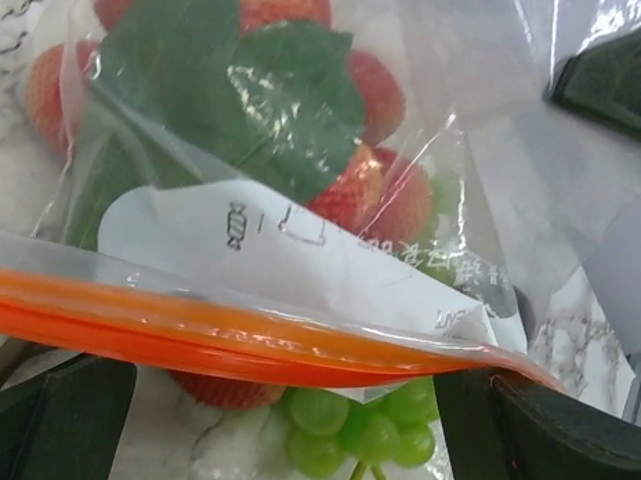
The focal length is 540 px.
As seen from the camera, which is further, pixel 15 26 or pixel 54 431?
pixel 15 26

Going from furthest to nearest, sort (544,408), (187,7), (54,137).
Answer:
(54,137) → (187,7) → (544,408)

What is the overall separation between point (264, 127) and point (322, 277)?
4.0cm

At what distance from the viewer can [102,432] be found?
121 millimetres

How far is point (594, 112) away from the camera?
0.469 feet

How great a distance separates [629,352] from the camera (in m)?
0.534

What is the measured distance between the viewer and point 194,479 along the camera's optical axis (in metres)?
0.160

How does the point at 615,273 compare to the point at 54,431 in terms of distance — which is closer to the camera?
the point at 54,431

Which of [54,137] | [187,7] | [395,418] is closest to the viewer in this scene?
[187,7]

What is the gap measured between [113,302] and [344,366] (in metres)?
0.039

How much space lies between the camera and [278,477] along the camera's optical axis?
0.594 feet

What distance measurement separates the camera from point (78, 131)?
13.8 centimetres

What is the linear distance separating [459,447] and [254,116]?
0.296 ft

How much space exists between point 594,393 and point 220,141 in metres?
0.401

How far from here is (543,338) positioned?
0.381m

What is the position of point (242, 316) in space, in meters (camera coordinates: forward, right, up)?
(0.090, -0.013, -0.013)

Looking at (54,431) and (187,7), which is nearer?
(54,431)

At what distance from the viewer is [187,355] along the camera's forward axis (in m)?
0.084

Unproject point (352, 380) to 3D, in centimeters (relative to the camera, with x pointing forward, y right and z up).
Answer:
(9.4, 0.6, -2.5)

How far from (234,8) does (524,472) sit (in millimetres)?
118

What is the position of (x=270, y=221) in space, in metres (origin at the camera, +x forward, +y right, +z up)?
(0.109, -0.010, 0.004)

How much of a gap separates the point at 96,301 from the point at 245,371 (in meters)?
0.026

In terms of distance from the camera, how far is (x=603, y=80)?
14.1 centimetres
